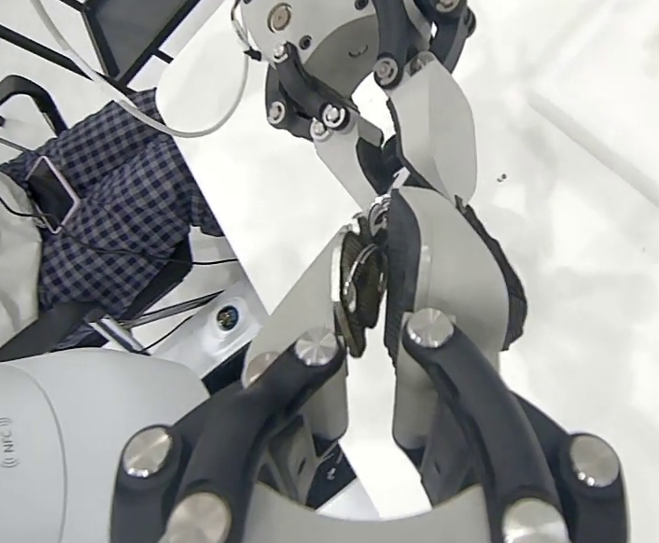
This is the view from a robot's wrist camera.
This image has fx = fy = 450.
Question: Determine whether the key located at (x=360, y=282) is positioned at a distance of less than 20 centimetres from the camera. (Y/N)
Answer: Y

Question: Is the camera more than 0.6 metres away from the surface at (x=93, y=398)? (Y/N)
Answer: N

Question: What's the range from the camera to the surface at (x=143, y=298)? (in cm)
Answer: 87.6 centimetres

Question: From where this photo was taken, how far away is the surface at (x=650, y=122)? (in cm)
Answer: 31.2 centimetres

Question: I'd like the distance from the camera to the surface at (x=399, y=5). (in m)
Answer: 0.144 metres

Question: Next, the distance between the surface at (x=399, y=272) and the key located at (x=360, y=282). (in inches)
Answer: 0.4 inches

